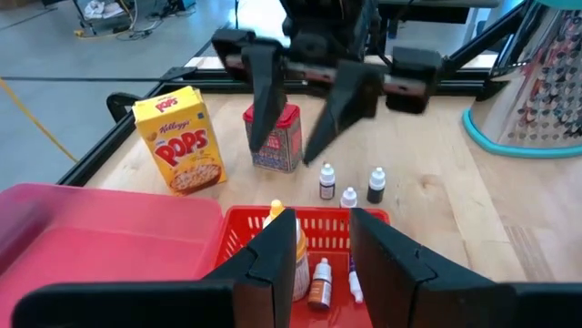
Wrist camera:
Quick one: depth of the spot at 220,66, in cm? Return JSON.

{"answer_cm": 64.5}

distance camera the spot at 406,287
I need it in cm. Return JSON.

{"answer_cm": 6.3}

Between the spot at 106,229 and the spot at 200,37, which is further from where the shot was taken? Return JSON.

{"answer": "spot at 200,37"}

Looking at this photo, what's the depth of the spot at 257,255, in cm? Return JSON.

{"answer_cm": 7.0}

